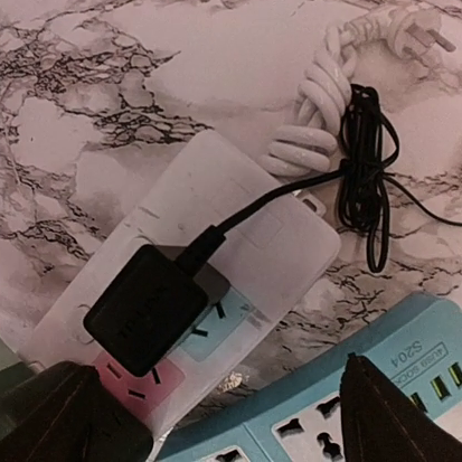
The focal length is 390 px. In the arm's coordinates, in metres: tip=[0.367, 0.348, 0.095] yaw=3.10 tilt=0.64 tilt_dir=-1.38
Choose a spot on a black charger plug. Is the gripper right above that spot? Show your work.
Black charger plug: pixel (144, 311)
Going straight down, the gripper lands at: (239, 341)
Error right in the image ≈ -0.023 m
Error up in the image ≈ 0.019 m
Image right, in the arm's axes = (cos(yaw), sin(yaw)) = (cos(3.10), sin(3.10)) = (-0.999, 0.042)
Image up, in the arm's axes = (-sin(yaw), cos(yaw)) = (-0.042, -0.999)
Move = error right · image right + error up · image up = -0.023 · (-0.999, 0.042) + 0.019 · (-0.042, -0.999) = (0.022, -0.020) m
Goal = tip + move = (0.367, 0.348) + (0.022, -0.020) = (0.389, 0.328) m
Distance to move = √(0.022² + (-0.020)²) = 0.030 m
Lined up (within 0.02 m)? 0.030 ≥ 0.02, so no
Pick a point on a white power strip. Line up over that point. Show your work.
White power strip: pixel (203, 181)
Going straight down, the gripper lands at: (239, 341)
Error right in the image ≈ -0.015 m
Error up in the image ≈ 0.065 m
Image right, in the arm's axes = (cos(yaw), sin(yaw)) = (cos(3.10), sin(3.10)) = (-0.999, 0.042)
Image up, in the arm's axes = (-sin(yaw), cos(yaw)) = (-0.042, -0.999)
Move = error right · image right + error up · image up = -0.015 · (-0.999, 0.042) + 0.065 · (-0.042, -0.999) = (0.012, -0.066) m
Goal = tip + move = (0.367, 0.348) + (0.012, -0.066) = (0.379, 0.282) m
Distance to move = √(0.012² + (-0.066)²) = 0.067 m
Lined up before the move (within 0.02 m)? 0.067 ≥ 0.02, so no
